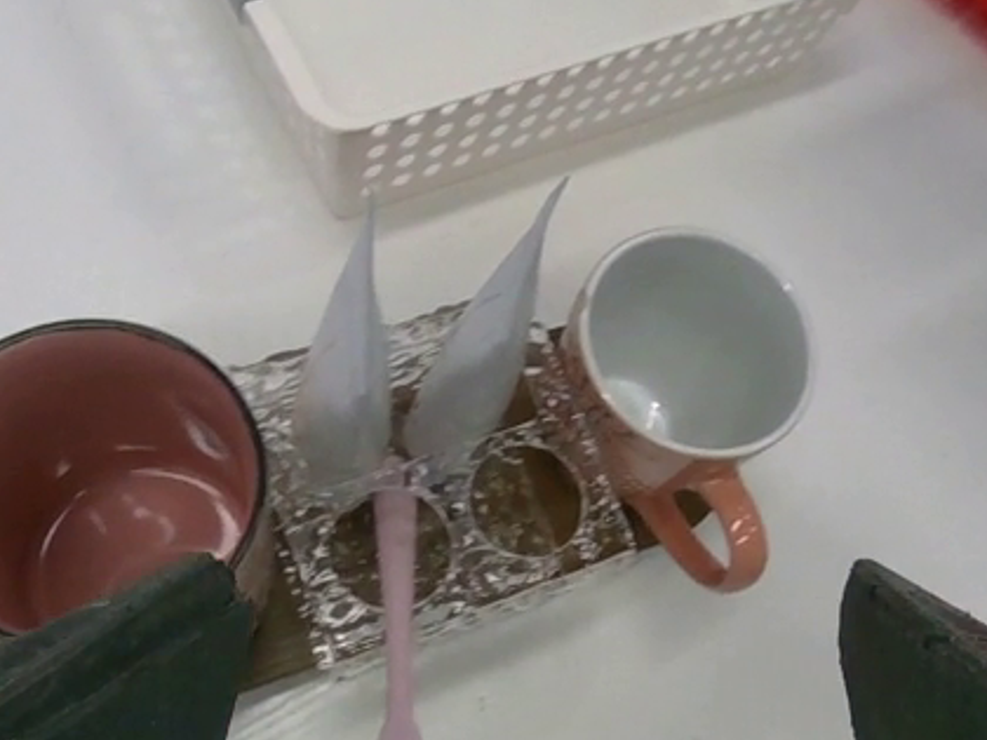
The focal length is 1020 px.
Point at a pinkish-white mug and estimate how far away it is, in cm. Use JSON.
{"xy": [689, 332], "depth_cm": 38.0}
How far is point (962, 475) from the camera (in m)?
0.49
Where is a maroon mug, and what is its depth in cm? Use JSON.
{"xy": [81, 471], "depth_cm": 33.4}
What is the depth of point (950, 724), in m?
0.10
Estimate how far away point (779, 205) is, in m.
0.52
